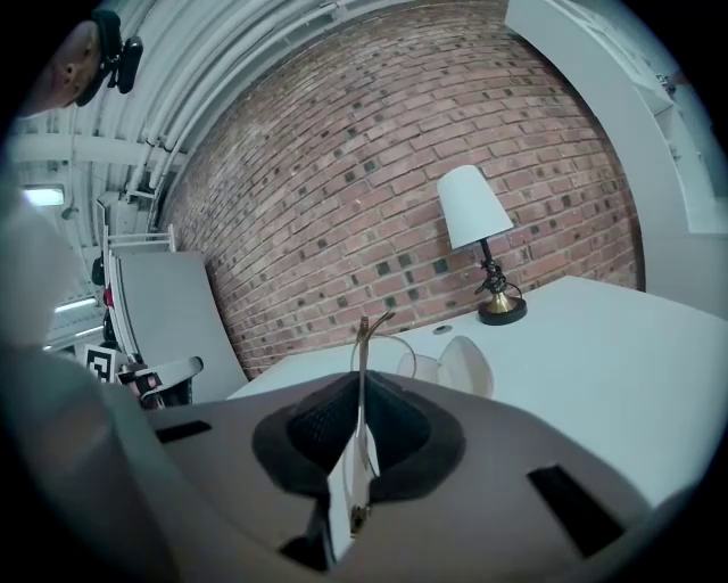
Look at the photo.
For point x=474, y=363 versus point x=309, y=224, the deeper object is point x=309, y=224.
The z-distance from the camera to point x=216, y=263 is 0.859 m.
From the viewpoint of this photo, point x=389, y=273 is 0.568 m away.
The camera is separated from point x=322, y=154 by 0.557 m.
The distance between the lens and point x=430, y=313 is 0.548 m.
Going straight from point x=474, y=363 to point x=345, y=251 covers 0.510 m.
